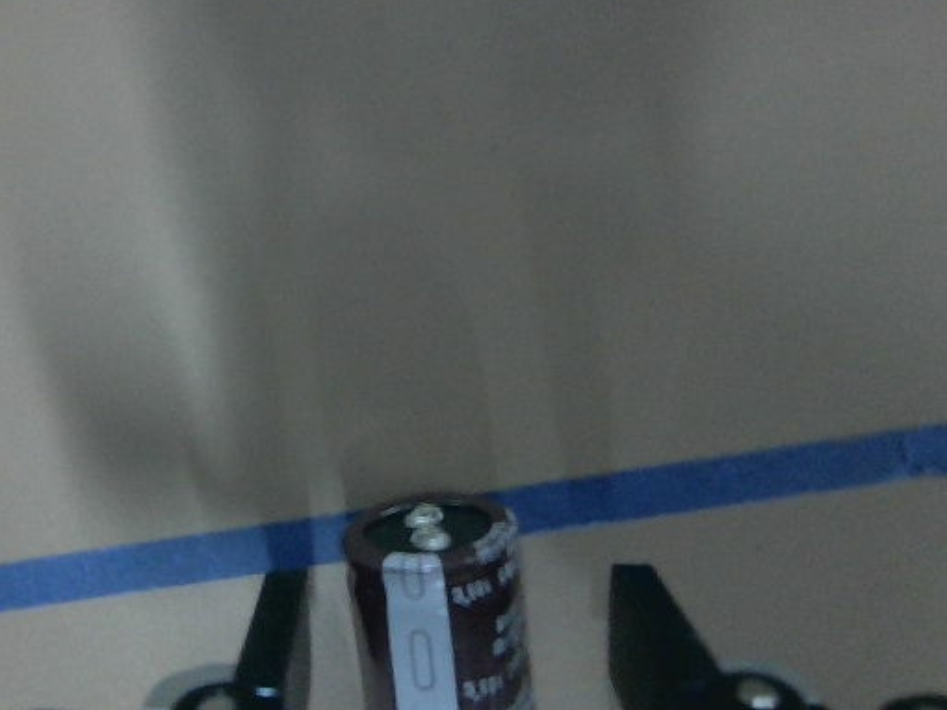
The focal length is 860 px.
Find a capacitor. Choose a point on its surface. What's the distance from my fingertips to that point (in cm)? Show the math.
Where the fingertips would meet: pixel (455, 612), depth ≈ 16.0 cm
Capacitor: pixel (431, 560), depth ≈ 14.3 cm
Forward = object depth - fingertip depth = 14.3 - 16.0 = -1.7 cm
Right of the fingertips ≈ -0.5 cm
Down from the fingertips ≈ -1.5 cm
Straight-line distance = sqrt(forward^2 + right^2 + down^2) = sqrt((-1.7)^2 + (-0.5)^2 + (-1.5)^2) = 2.3 cm
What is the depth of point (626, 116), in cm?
15.7
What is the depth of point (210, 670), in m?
0.177
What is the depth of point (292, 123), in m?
0.160
